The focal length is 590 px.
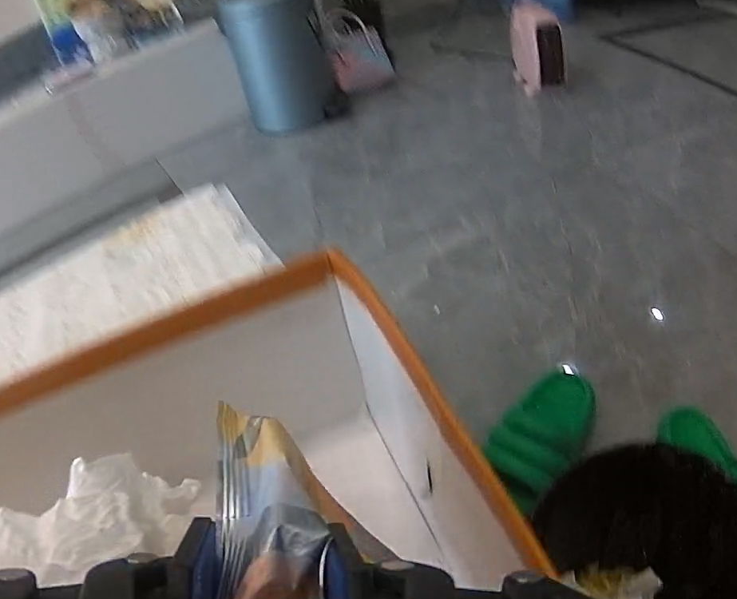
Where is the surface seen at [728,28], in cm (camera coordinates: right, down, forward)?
(157.3, -121.1, 202.9)

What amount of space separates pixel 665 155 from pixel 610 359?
0.684 meters

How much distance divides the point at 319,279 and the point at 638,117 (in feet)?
4.779

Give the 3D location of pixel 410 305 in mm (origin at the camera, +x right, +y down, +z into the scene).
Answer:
(71, 9, 1003)

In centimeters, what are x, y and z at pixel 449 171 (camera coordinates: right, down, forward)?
(18.5, -28.7, 130.5)

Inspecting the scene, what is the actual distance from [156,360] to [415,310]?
77.9cm

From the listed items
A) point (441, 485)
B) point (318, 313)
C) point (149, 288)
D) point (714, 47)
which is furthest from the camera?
point (714, 47)

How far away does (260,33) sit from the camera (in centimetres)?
137.9

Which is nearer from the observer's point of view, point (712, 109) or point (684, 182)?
point (684, 182)

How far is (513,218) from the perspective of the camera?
3.758 ft

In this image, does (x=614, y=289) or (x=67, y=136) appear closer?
(x=614, y=289)

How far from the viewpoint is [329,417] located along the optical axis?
0.299 metres

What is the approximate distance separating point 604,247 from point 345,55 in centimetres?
93.7

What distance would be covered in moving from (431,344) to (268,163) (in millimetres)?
740

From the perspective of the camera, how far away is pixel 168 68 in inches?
58.45

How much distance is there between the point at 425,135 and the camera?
1.440 metres

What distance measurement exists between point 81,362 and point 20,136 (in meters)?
1.456

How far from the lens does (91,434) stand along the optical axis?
24.2 cm

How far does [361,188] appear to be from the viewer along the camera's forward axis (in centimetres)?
130.4

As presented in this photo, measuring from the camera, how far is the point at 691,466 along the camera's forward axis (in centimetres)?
44.8

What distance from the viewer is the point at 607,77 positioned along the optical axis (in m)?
1.613

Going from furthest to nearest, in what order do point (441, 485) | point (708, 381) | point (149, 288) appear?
point (708, 381)
point (149, 288)
point (441, 485)
